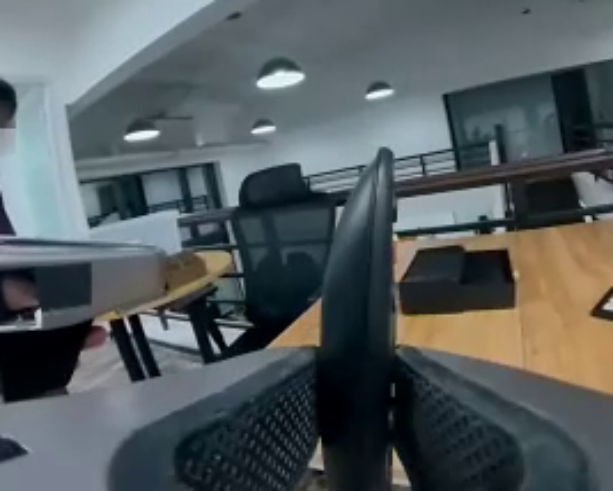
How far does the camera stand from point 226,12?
1.806m

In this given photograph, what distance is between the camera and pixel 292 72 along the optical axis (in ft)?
11.208

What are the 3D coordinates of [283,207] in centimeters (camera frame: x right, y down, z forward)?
(-10.6, -16.9, 157.9)

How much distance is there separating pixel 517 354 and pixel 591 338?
14.1cm

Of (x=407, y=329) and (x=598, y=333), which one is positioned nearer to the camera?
(x=598, y=333)

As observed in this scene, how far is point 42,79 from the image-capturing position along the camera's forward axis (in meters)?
2.599

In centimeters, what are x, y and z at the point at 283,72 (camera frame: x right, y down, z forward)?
(-28.2, -183.0, 340.1)

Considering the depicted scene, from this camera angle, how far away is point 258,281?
65.94 inches

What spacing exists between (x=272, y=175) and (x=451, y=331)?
43.60 inches

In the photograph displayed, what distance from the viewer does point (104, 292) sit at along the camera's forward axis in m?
0.164

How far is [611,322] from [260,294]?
1405mm

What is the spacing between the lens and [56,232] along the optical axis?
3.023 metres

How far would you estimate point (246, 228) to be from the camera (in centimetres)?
165.3

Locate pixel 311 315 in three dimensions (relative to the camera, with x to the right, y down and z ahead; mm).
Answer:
(11, 194, 972)

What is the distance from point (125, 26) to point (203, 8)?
0.917 m

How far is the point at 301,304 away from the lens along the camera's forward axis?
64.08 inches

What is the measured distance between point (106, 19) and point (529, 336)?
3.336 m

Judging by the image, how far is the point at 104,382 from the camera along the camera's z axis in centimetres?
258.0

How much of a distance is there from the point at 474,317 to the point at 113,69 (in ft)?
9.568
